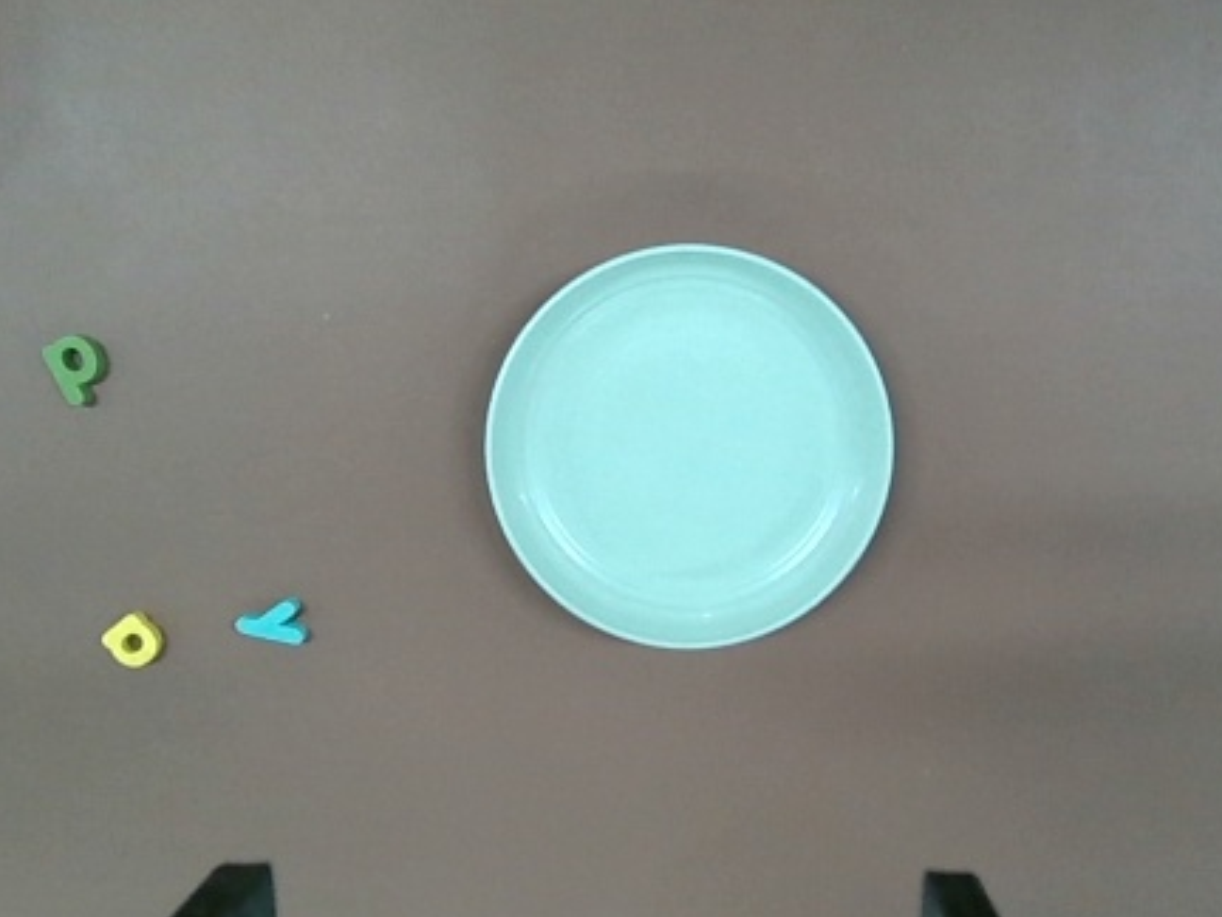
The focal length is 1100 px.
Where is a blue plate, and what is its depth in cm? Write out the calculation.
Pixel: (688, 434)
Edge pixels: (487, 447), (892, 447)
Span in pixels = 892 - 487 = 405 px
Physical span ≈ 19.8 cm
Depth = focal length · physical span / span in pixels = 1100 · 19.8 / 405 = 53.8 cm
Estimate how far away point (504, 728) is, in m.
0.586
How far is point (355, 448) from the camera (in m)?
0.556
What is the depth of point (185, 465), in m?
0.556
